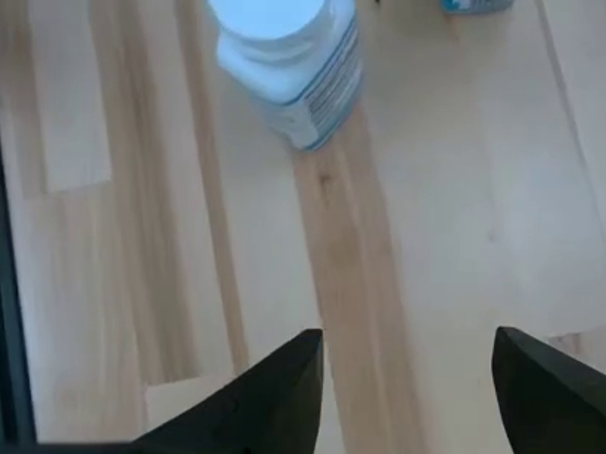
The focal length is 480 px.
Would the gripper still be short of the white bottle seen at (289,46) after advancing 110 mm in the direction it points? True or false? false
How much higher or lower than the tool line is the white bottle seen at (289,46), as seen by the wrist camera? up 68 mm
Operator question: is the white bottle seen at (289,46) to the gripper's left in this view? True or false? true
